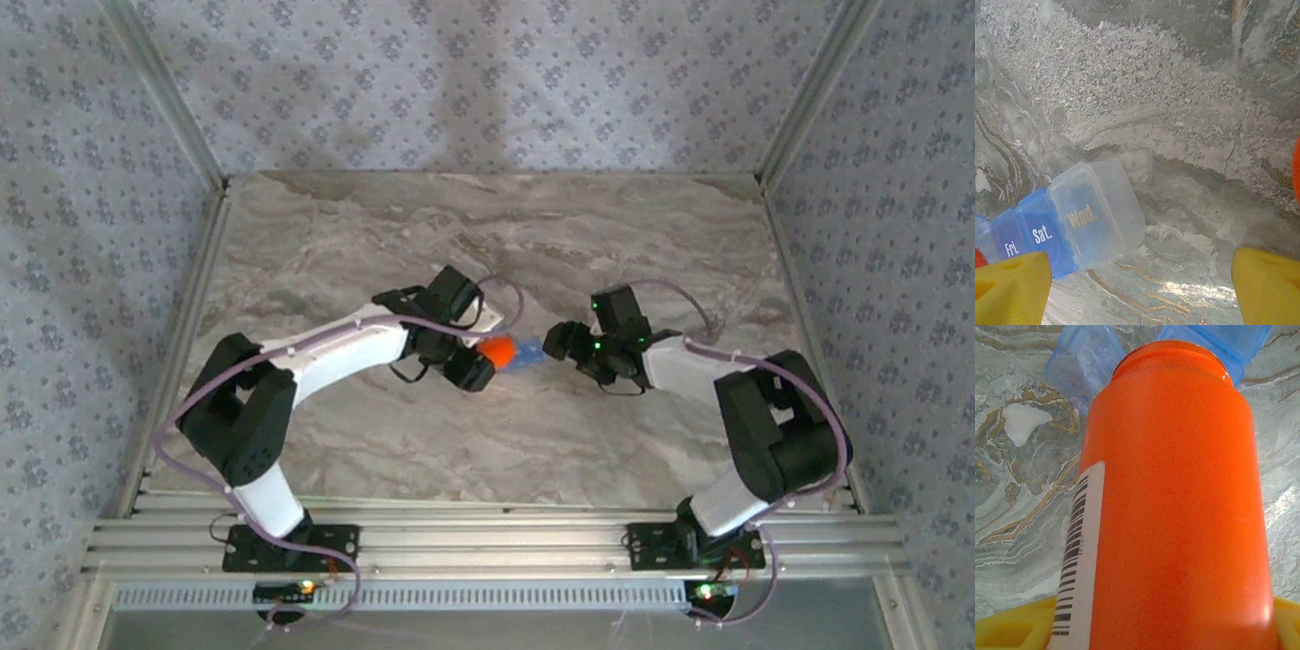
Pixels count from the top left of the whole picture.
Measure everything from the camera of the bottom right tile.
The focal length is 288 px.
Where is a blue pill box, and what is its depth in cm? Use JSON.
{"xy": [1078, 361], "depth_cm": 13.5}
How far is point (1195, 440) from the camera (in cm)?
6.3
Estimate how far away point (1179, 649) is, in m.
0.05
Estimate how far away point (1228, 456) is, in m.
0.07
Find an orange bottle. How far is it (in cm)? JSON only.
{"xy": [1168, 507], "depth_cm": 5.7}
